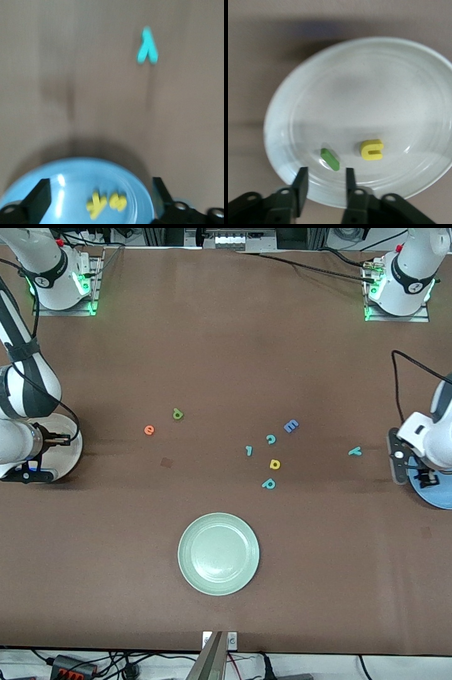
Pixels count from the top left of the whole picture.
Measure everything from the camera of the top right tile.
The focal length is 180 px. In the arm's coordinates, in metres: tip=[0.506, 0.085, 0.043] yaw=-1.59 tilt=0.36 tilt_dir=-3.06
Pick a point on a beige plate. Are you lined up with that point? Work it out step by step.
Beige plate: at (398, 93)
Where the gripper would land: (328, 149)
Offset right in the image: about 0.070 m
Offset up in the image: about 0.065 m
Image right, in the arm's axes = (cos(yaw), sin(yaw)) = (cos(-1.59), sin(-1.59)) = (-0.019, -1.000)
Image up, in the arm's axes = (-sin(yaw), cos(yaw)) = (1.000, -0.019)
Move = offset right * image right + offset up * image up = 0.070 * (-0.019, -1.000) + 0.065 * (1.000, -0.019) = (0.064, -0.071) m
Target = tip + move = (0.506, 0.085) + (0.064, -0.071) = (0.570, 0.014) m
Distance to move = sqrt(0.064^2 + (-0.071)^2) = 0.096 m
Lined up (within 0.02 m)? 0.096 >= 0.02, so no
